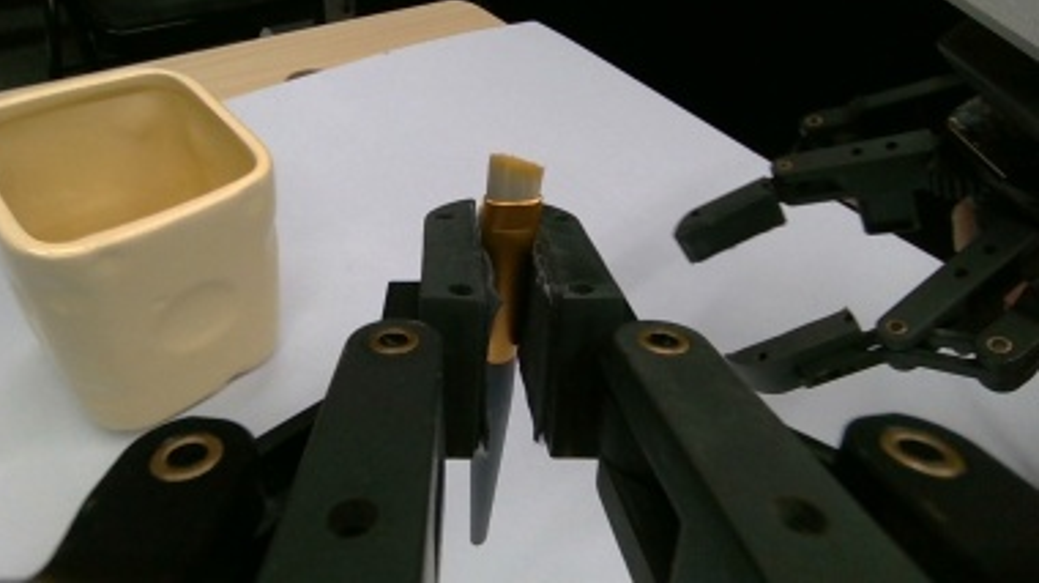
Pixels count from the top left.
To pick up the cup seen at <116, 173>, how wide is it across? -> 8.6 cm.
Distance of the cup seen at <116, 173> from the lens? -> 24.0 cm.
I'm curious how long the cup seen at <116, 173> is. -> 12.9 cm.
